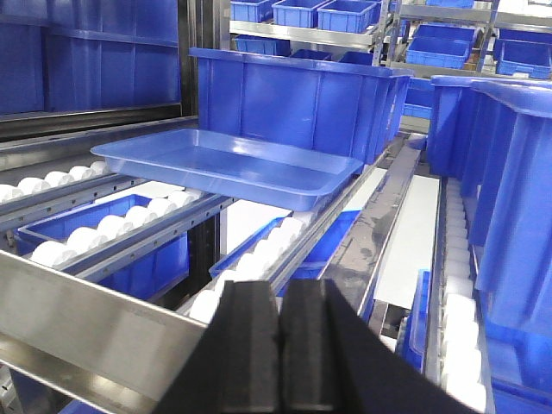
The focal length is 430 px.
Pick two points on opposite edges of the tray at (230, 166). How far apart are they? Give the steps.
Actual size ~ 31.0 cm
Edge pixels: (107, 143), (339, 187)
Size in pixels = sqrt((339 - 107)**2 + (187 - 143)**2) = 236 px
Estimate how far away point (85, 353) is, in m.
0.29
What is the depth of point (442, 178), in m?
0.77
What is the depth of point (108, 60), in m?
0.83
